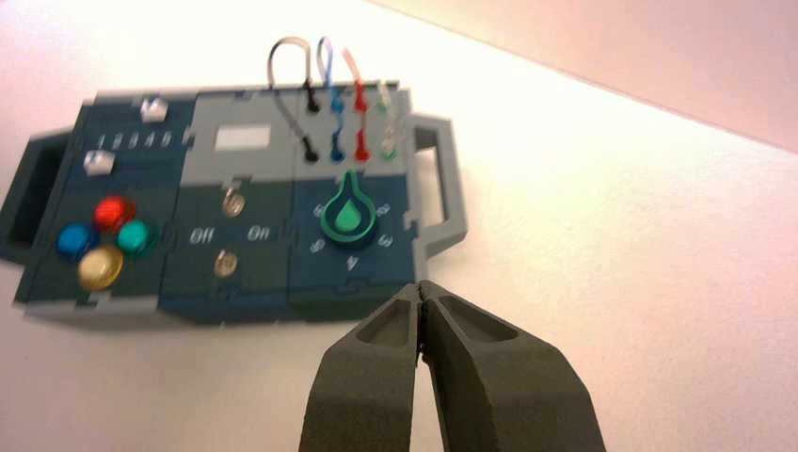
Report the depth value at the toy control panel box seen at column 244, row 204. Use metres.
About 0.339 m.
